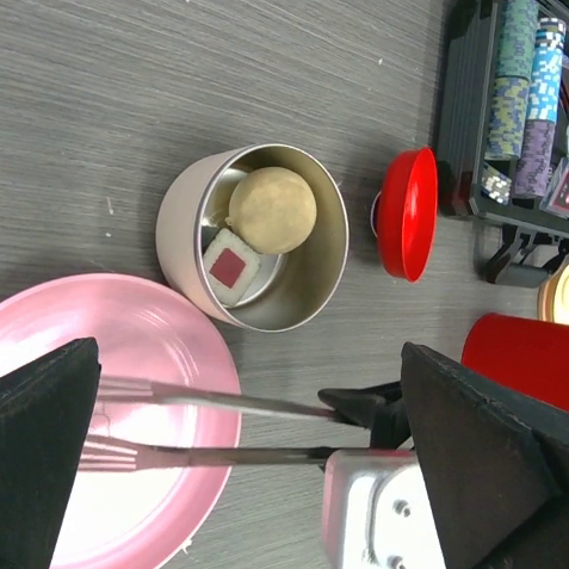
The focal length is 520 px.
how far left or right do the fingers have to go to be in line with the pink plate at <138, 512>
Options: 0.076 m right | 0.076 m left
0.076 m left
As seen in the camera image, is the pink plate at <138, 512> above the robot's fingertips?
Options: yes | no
no
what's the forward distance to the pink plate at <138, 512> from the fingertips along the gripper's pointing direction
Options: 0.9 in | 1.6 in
0.9 in
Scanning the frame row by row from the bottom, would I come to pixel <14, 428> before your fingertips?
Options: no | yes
yes
